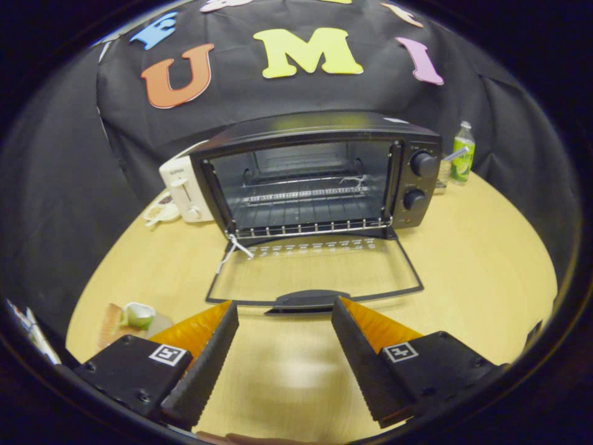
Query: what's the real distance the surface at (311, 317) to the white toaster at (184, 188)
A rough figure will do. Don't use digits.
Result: thirty-two centimetres
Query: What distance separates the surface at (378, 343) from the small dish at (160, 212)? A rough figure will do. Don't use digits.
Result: fifty-six centimetres
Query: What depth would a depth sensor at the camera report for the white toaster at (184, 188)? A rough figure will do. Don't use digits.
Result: thirty-two centimetres
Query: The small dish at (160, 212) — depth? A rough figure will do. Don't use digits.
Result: forty-five centimetres
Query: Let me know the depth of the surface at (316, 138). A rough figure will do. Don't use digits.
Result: twenty centimetres
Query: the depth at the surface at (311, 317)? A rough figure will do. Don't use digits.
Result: twenty-one centimetres
